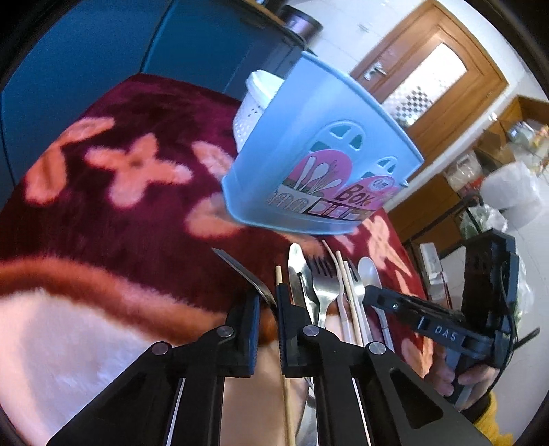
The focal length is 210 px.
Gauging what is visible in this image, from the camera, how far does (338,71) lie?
87 millimetres

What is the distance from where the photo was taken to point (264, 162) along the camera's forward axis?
0.14 metres

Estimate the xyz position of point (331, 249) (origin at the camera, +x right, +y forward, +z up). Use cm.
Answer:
(6.5, 22.0, -1.6)

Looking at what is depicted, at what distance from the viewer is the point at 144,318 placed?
3.57 inches

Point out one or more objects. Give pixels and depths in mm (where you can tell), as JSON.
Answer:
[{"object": "white perforated basket", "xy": [254, 103], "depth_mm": 208}, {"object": "wooden door", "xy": [429, 69]}, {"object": "metal fork", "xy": [247, 274]}]

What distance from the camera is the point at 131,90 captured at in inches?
7.90

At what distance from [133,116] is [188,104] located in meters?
0.10

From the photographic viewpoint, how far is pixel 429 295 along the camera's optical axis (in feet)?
1.33

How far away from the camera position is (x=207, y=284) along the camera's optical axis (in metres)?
0.12

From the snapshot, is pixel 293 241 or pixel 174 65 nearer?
pixel 293 241

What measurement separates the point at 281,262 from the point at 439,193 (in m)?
1.37

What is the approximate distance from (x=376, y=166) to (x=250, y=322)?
0.15 meters

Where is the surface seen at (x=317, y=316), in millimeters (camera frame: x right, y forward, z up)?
(35, 146, -60)

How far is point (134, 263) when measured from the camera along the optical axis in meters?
0.10

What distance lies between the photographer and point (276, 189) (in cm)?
15.5

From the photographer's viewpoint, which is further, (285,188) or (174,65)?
(174,65)

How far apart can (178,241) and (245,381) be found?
9.8 centimetres

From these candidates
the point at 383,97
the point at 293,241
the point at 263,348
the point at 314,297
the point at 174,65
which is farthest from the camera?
the point at 383,97
